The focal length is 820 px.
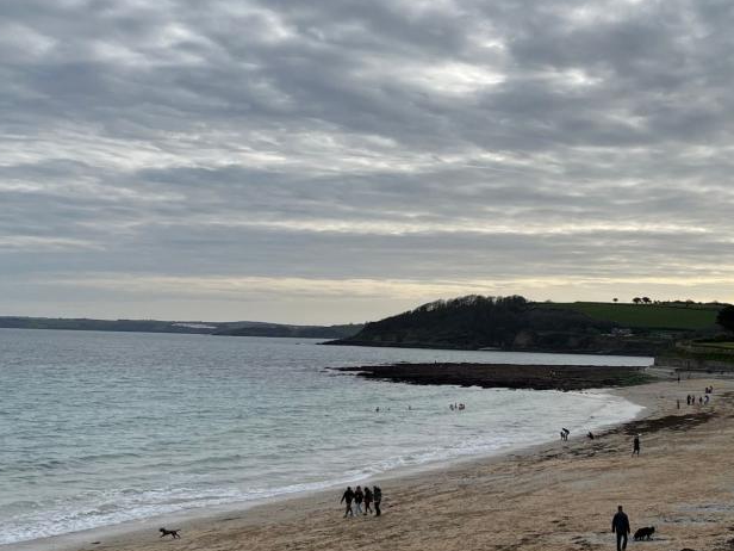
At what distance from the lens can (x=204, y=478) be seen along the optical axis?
43936 millimetres

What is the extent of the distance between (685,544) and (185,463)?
33.6m

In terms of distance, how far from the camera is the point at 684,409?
235ft

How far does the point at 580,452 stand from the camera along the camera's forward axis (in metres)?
46.4

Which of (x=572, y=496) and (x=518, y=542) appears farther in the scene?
(x=572, y=496)

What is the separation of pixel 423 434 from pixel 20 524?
32.5 metres

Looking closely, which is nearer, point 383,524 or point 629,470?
point 383,524

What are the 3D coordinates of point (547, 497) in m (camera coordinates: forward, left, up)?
(31.52, -7.07, -8.72)

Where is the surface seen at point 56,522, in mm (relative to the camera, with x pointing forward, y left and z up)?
(34452, 11932, -9727)

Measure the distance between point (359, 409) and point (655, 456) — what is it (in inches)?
1636

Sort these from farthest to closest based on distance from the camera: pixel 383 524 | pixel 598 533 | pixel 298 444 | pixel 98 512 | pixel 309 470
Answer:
pixel 298 444 > pixel 309 470 > pixel 98 512 > pixel 383 524 > pixel 598 533

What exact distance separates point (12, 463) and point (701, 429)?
4235cm

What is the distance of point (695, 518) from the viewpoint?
24.8 metres

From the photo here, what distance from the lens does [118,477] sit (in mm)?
44808

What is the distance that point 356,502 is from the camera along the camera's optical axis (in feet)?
106

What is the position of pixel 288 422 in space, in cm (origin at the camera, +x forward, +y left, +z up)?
(6866, 607, -1204)

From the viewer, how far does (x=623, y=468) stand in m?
38.2

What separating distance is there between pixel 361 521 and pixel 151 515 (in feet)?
32.6

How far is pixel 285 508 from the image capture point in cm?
3423

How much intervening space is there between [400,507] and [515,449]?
20.9 m

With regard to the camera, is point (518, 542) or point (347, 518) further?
point (347, 518)

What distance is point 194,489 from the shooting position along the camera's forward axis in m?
41.1

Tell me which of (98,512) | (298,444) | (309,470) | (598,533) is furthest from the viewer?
(298,444)
